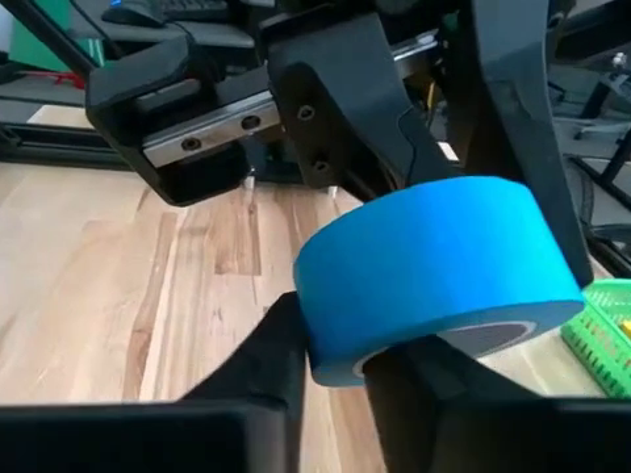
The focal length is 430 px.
**Question:** Tell me how far into the scene the spot at pixel (601, 157) sits, measured from the camera.
A: 225.3 inches
B: 609.8 inches
C: 137.0 inches
D: 370.7 inches
**Answer:** C

**Question:** Tell me how far into the scene the spot at pixel (446, 163) sits, measured from the camera.
A: 2.4 inches
B: 4.1 inches
**Answer:** B

**Question:** Tell me how far into the scene the spot at pixel (438, 255) sits, measured from the camera.
A: 3.0 inches
B: 15.6 inches
C: 9.0 inches
D: 5.2 inches
**Answer:** A

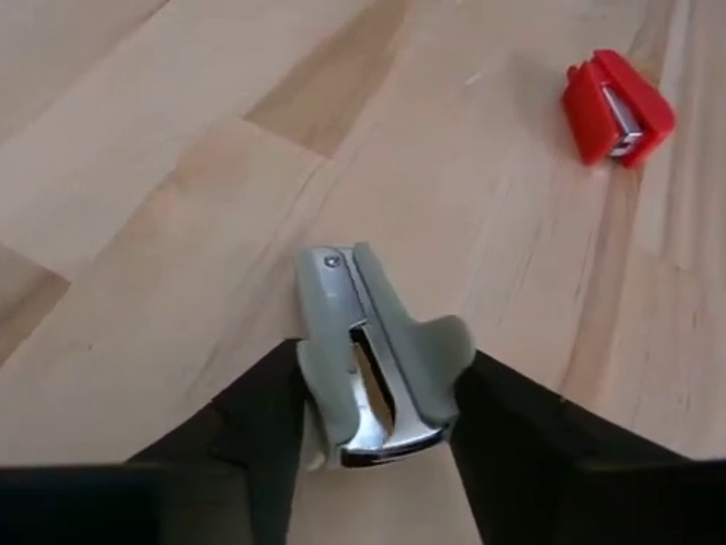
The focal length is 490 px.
**Question:** Tell me how far into the scene the spot at pixel (374, 445) sits, measured from the camera.
A: 3.4 inches
B: 12.3 inches
C: 6.5 inches
D: 1.8 inches
**Answer:** A

**Question:** Tell me how far into the scene the spot at pixel (52, 388) sits, measured from the camera.
A: 8.5 inches
B: 4.1 inches
**Answer:** B

**Question:** Tell me how far into the scene the spot at pixel (94, 115) sits, measured from the camera.
A: 5.6 inches
B: 2.7 inches
C: 1.3 inches
**Answer:** A

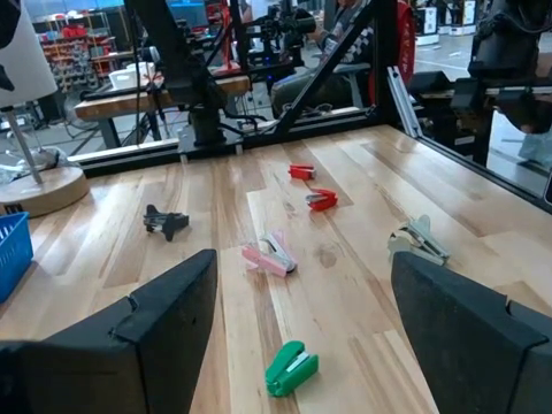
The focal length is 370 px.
**Question:** Tell me how far into the scene the spot at pixel (487, 263) sits, measured from the camera.
A: 13.8 inches
B: 3.0 inches
C: 6.5 inches
**Answer:** A

**Question:** Tell me how far into the scene the spot at pixel (84, 73) sits, measured from the camera.
A: 146.4 inches
B: 283.4 inches
**Answer:** A

**Question:** Tell me how far into the scene the spot at pixel (519, 306) sits, measured from the camera.
A: 5.2 inches
B: 2.8 inches
C: 9.5 inches
**Answer:** B

